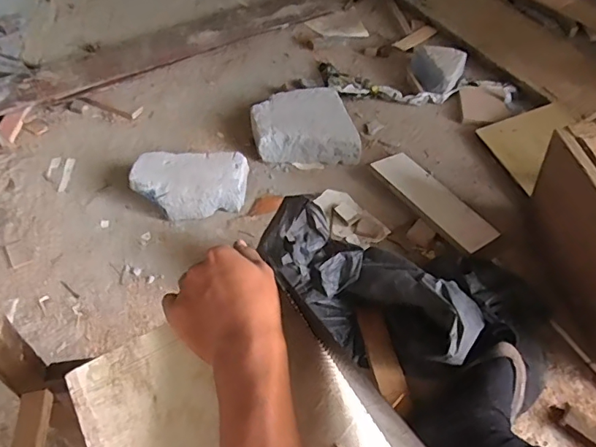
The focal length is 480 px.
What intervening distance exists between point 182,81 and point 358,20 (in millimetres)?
537

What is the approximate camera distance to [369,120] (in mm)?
1101

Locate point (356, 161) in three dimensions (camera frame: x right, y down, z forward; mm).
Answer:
(121, -127, 996)

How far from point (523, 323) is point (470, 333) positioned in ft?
0.447

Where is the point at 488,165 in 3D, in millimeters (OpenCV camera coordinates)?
(401, -122, 1015)

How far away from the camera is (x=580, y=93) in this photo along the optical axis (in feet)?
3.714

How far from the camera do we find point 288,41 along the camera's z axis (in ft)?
4.170

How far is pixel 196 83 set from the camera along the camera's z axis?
1.153m

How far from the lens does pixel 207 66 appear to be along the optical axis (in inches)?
46.91

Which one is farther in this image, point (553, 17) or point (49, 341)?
point (553, 17)

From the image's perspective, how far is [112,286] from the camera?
0.817 meters

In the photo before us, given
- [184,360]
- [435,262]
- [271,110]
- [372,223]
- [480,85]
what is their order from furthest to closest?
[480,85]
[271,110]
[372,223]
[435,262]
[184,360]

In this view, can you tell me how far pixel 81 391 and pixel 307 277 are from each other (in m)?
0.401

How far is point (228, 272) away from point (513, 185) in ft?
2.564

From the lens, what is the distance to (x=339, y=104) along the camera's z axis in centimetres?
102.1

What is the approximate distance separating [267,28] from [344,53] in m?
0.219

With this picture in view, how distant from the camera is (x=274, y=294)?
394 mm

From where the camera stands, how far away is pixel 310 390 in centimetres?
37.8

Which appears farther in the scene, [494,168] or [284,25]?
[284,25]

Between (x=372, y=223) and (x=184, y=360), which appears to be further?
(x=372, y=223)

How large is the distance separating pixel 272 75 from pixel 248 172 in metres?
0.331

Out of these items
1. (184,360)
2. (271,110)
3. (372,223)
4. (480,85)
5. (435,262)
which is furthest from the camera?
(480,85)

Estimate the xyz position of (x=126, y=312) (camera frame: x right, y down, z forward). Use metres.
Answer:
(-0.279, 0.146, 0.789)
